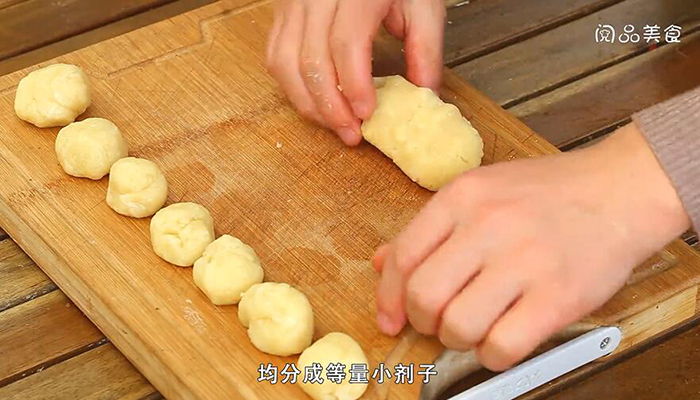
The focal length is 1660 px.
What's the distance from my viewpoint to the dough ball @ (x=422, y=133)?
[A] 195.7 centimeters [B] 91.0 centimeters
[B] 91.0 centimeters
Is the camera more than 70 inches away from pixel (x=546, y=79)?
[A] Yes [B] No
[B] No
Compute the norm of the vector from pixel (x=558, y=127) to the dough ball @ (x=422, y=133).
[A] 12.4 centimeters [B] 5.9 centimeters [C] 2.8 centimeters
[A] 12.4 centimeters
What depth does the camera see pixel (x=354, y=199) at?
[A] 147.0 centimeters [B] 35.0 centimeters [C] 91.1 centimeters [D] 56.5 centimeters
[C] 91.1 centimeters
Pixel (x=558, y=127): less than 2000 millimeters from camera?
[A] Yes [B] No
[A] Yes
